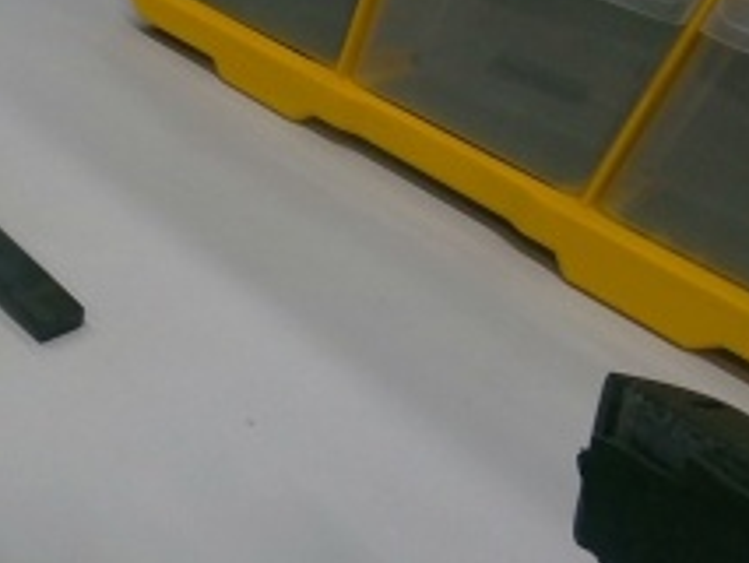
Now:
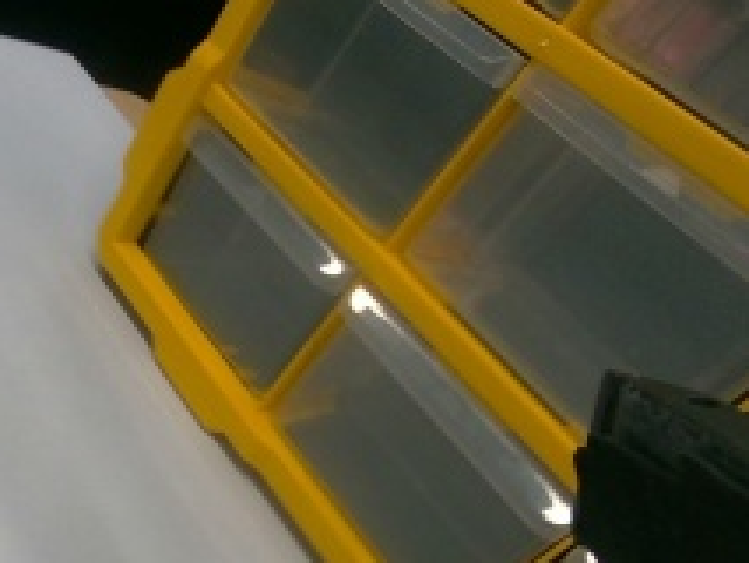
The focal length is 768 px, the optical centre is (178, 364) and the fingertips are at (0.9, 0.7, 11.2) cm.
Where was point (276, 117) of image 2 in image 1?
out of view
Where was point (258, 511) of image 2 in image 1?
[370, 172]
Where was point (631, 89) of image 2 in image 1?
out of view
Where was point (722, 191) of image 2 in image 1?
out of view
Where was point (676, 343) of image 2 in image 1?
out of view
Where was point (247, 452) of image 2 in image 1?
[342, 117]
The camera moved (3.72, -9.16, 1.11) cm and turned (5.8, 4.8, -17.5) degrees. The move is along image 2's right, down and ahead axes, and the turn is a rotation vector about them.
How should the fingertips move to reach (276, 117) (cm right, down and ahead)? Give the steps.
Match in image 1: out of view, so can't triangulate
Depth: about 33.6 cm
Right of the camera = (x - centre x) * depth / focal length = (276 - 178) * 33.6 / 768 = 4.3 cm
Down from the camera = (y - centre y) * depth / focal length = (117 - 364) * 33.6 / 768 = -10.8 cm
From the fingertips = (right, down, depth) - fingertips = (4.3, -10.8, 33.6) - (0.9, 0.7, 11.2) = (3.4, -11.5, 22.4) cm
Between the fingers? no
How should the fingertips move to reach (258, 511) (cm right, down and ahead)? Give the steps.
Match in image 1: (370, 172)
Lens distortion: small
Without the rotation = (370, 172) rotated by (-5.8, -4.8, 17.5) degrees = (337, 309)
Disparity in y = 309 - 511 = -202 px
Pixels from centre = 309 - 364 = -55 px
Depth = (focal length * move down - pixels from centre * move ahead) / disparity = (768 * (-9.16) - (-55) * 1.11) / (-202) = (-7034.88 - (-61.05)) / (-202) = -6973.83 / (-202) = 34.5 cm
Right of the camera = (x - centre x) * depth / focal length = (258 - 178) * 34.5 / 768 = 3.6 cm
Down from the camera = (y - centre y) * depth / focal length = (511 - 364) * 34.5 / 768 = 6.6 cm
From the fingertips = (right, down, depth) - fingertips = (3.6, 6.6, 34.5) - (0.9, 0.7, 11.2) = (2.7, 5.9, 23.3) cm
Between the fingers? no
